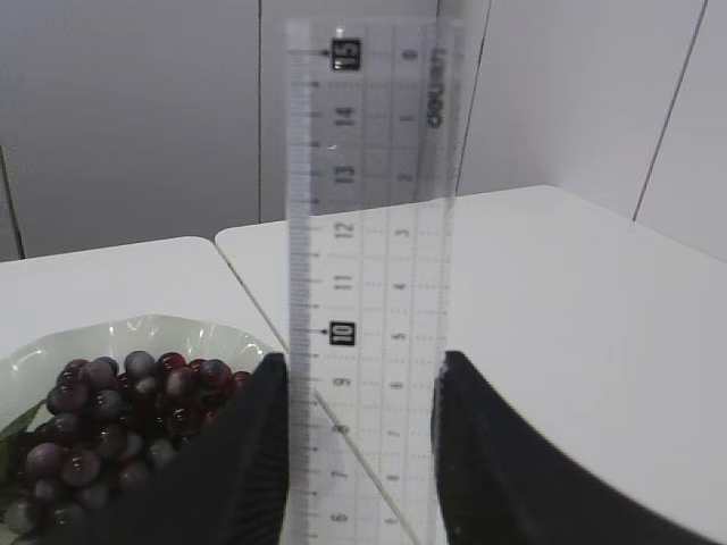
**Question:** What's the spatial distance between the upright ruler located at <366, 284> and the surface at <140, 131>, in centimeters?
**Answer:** 98.8 centimeters.

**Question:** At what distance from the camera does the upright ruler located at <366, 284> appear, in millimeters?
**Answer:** 106 millimeters.

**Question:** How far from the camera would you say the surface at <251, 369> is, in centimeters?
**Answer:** 40.7 centimeters.

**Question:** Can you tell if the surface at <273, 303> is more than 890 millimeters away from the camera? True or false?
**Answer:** False.

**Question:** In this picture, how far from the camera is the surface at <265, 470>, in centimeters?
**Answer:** 8.7 centimeters.

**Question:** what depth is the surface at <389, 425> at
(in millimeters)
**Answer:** 112 millimeters.

